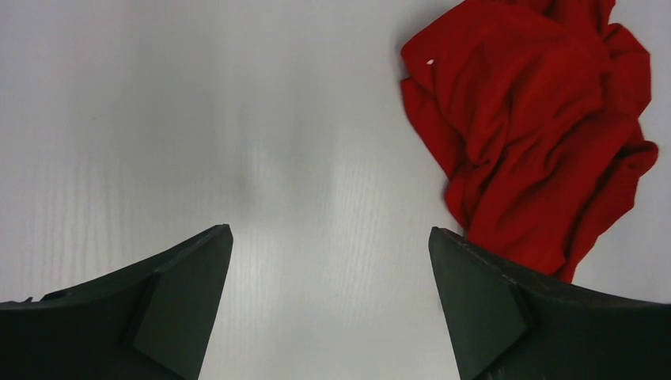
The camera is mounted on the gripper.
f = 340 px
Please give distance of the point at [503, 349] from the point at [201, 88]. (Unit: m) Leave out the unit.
0.220

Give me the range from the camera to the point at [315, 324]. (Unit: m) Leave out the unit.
0.275

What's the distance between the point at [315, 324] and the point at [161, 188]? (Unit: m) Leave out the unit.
0.156

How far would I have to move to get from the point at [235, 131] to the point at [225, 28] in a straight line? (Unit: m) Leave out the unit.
0.068

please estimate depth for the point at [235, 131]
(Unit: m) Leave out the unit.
0.236

